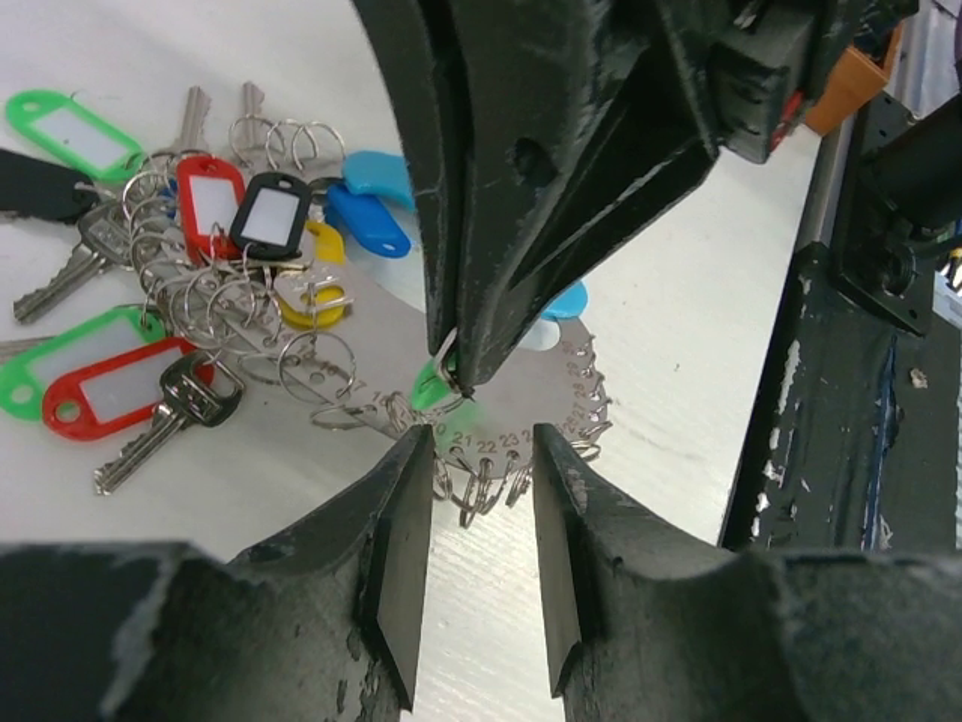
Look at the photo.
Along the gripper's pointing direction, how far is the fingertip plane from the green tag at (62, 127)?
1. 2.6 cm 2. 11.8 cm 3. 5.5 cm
2. 11.8 cm

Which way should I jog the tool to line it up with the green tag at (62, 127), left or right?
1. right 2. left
2. left

